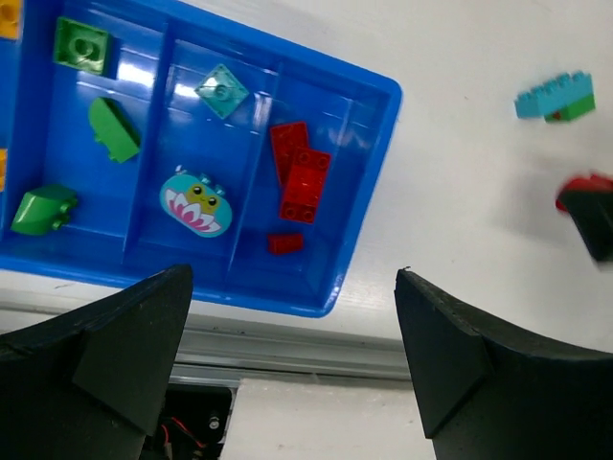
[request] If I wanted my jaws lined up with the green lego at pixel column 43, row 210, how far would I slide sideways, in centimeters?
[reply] 19.3 cm left, roughly.
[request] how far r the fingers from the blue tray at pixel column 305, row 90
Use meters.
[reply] I estimate 0.237 m.
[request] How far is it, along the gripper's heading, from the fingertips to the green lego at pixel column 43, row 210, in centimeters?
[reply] That'd be 10.8 cm.
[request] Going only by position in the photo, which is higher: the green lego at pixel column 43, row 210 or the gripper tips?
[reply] The green lego at pixel column 43, row 210 is higher in the photo.
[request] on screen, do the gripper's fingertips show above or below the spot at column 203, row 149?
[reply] In the picture, the gripper's fingertips are below the spot at column 203, row 149.
